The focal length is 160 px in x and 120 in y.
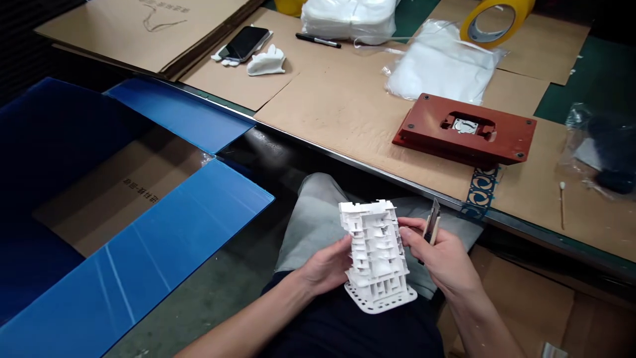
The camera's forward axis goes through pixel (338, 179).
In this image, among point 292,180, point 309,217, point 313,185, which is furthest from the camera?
point 292,180

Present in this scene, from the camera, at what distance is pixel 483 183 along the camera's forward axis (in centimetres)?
31.4

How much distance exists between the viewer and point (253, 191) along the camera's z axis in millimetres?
312

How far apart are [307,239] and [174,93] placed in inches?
24.64

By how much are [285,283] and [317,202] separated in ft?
0.865

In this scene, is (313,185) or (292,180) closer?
(313,185)

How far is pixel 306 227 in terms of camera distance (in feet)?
1.333

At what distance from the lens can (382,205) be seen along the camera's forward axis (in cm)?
23.8

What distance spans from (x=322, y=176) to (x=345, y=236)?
0.379 m

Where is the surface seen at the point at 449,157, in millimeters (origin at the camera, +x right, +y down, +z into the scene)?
(225, -58, 324)

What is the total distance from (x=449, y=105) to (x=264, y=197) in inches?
16.24

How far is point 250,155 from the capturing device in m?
1.082

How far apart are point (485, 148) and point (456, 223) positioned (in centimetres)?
25.1

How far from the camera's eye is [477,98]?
363 millimetres

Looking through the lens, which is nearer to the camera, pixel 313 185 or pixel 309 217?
pixel 309 217

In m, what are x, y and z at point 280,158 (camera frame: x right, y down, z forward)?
(-0.384, -0.174, 1.054)

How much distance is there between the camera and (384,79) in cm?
38.4

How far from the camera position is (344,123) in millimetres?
357

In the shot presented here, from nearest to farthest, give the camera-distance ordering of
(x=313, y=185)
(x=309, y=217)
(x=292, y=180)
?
(x=309, y=217), (x=313, y=185), (x=292, y=180)

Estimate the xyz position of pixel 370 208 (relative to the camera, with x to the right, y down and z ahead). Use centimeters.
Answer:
(4.6, 5.6, 22.8)

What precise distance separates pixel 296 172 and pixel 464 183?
87.7 cm

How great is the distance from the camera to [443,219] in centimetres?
39.9
